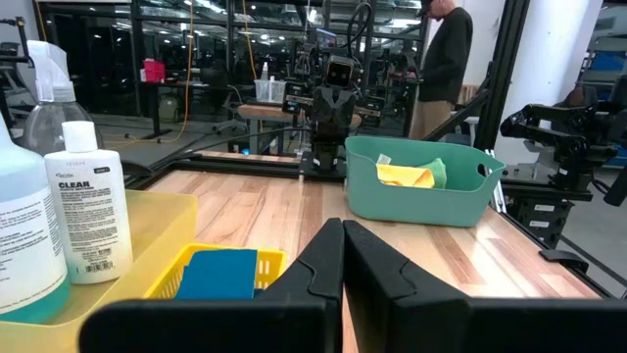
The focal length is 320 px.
Query: which of the spot at [550, 272] and the spot at [72, 178] does the camera see from farther away
Result: The spot at [550, 272].
Query: In this image, which is closer: the spot at [90, 57] or the spot at [353, 61]?
Result: The spot at [353, 61].
Query: Estimate the camera's range to the spot at [198, 29]. [feet] Say it as you would aloud.
Result: Fourteen feet.
Query: Depth to the spot at [608, 216], please. [feet] Say it as you would aloud.
Result: Ten feet.
